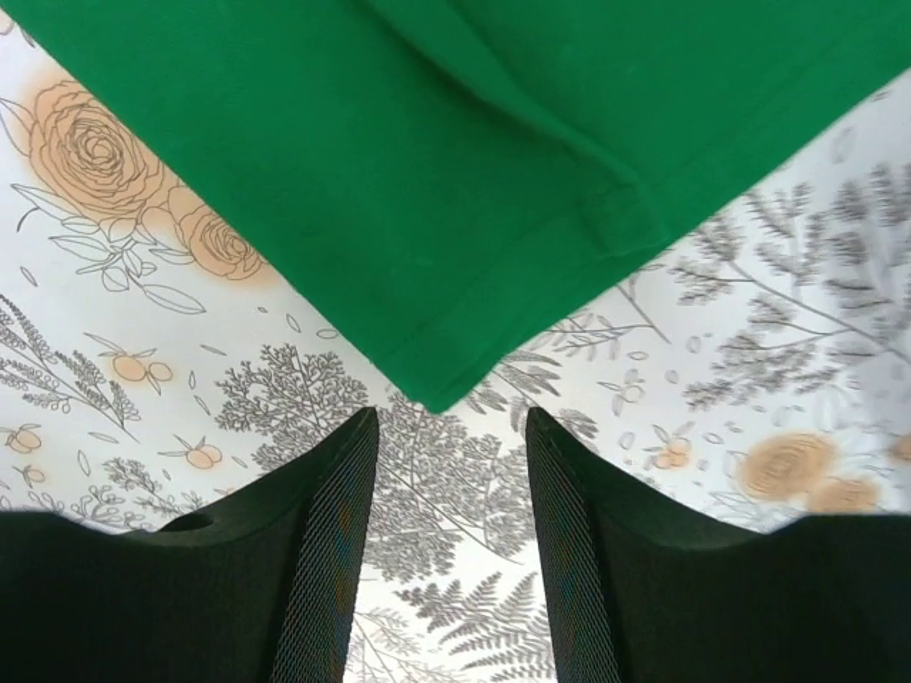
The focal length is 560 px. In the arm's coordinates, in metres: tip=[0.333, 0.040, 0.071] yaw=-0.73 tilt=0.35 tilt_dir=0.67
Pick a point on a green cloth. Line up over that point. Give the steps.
Green cloth: pixel (450, 170)
Going straight down, the gripper lands at: (443, 325)
Gap right in the image ≈ 0.002 m
Gap up in the image ≈ 0.054 m
Image right, in the arm's axes = (cos(yaw), sin(yaw)) = (cos(-0.73), sin(-0.73)) = (0.745, -0.667)
Image up, in the arm's axes = (-sin(yaw), cos(yaw)) = (0.667, 0.745)
Move = gap right * image right + gap up * image up = 0.002 * (0.745, -0.667) + 0.054 * (0.667, 0.745) = (0.038, 0.039) m
Goal = tip + move = (0.333, 0.040) + (0.038, 0.039) = (0.371, 0.079) m
Distance to move = sqrt(0.038^2 + 0.039^2) = 0.054 m
Already lined up (within 0.02 m)? 0.054 >= 0.02, so no
